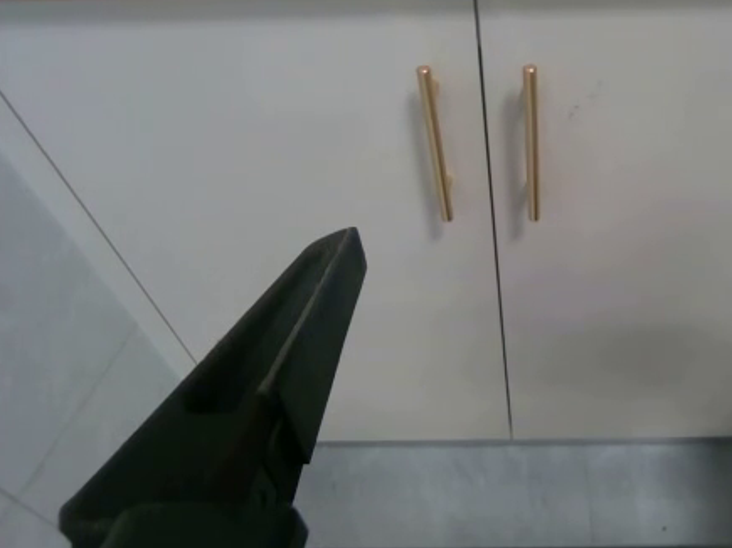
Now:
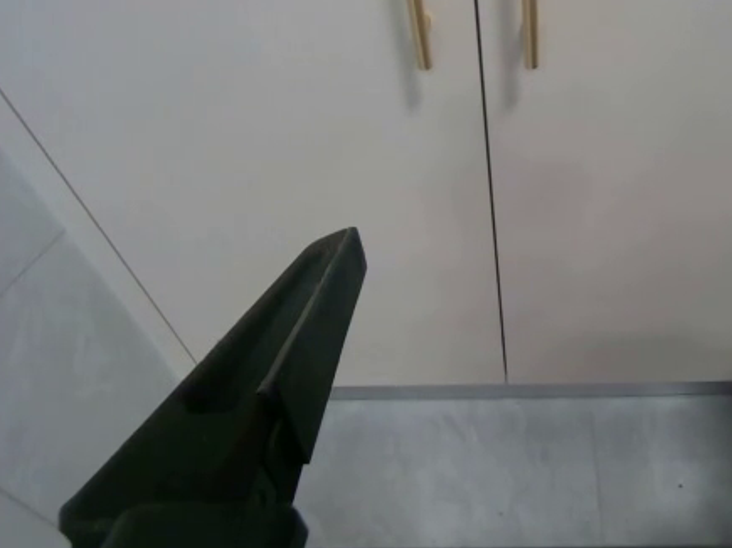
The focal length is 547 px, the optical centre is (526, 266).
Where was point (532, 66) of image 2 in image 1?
[534, 218]
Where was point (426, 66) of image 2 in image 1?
[448, 218]
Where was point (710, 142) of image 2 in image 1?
[685, 262]
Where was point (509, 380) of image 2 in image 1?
[513, 435]
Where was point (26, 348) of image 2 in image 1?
[108, 427]
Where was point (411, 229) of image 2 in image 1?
[431, 324]
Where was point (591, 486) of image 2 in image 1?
[585, 529]
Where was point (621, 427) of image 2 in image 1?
[613, 473]
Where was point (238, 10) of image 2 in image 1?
[295, 174]
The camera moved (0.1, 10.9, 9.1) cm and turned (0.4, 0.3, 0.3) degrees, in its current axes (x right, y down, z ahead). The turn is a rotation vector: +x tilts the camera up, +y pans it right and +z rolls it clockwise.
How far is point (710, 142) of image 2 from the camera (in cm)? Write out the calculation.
Same point in image 1: (685, 262)
Lens distortion: small
Without the rotation = (685, 262) rotated by (-0.4, -0.3, -0.3) degrees = (682, 265)
Shift in y = 265 - 142 = 123 px
Pixels from centre = 265 - 266 = -1 px
Depth = (focal length × move down - pixels from centre × move ahead) / shift = (547 × 10.9 - (-1) × 9.1) / 123 = (5962.3 - (-9.1)) / 123 = 5971.4 / 123 = 48.5 cm
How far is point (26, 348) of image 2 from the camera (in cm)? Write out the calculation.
Same point in image 1: (108, 427)
Lens distortion: too large to triangulate
Estimated depth ≈ 50.0 cm
